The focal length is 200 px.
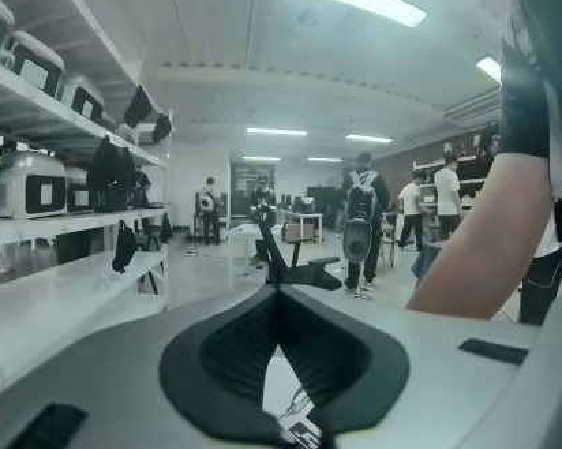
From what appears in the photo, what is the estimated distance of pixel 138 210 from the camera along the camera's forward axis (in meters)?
1.308

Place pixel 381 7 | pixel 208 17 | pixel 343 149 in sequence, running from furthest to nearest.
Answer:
pixel 343 149, pixel 208 17, pixel 381 7

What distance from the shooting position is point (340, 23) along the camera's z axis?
1426 millimetres

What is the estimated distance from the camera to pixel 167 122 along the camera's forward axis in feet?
4.569

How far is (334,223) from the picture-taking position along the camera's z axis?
5354 mm

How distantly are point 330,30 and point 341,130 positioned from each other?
9.953 feet

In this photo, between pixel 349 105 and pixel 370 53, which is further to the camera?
pixel 349 105

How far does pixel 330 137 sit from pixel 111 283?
477.3 cm

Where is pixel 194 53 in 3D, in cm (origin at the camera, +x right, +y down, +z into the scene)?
(-103.6, -201.0, 181.4)

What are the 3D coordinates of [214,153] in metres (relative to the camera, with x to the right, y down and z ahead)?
(-1.602, -1.689, 4.599)

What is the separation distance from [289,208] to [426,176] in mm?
3266

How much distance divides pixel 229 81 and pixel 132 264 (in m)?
2.428

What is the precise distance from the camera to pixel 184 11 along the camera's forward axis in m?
1.163

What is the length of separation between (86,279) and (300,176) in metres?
4.523

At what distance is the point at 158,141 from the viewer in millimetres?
1406

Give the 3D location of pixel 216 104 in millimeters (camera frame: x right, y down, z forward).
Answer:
(-1159, -2124, 3161)

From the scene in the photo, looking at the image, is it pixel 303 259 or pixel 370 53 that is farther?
pixel 303 259

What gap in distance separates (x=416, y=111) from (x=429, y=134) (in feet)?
4.455

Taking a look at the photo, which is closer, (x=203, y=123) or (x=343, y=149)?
(x=203, y=123)

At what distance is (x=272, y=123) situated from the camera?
4.097 metres

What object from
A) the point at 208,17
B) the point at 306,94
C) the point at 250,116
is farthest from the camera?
the point at 250,116

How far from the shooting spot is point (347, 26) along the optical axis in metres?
1.452

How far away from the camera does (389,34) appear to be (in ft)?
4.894
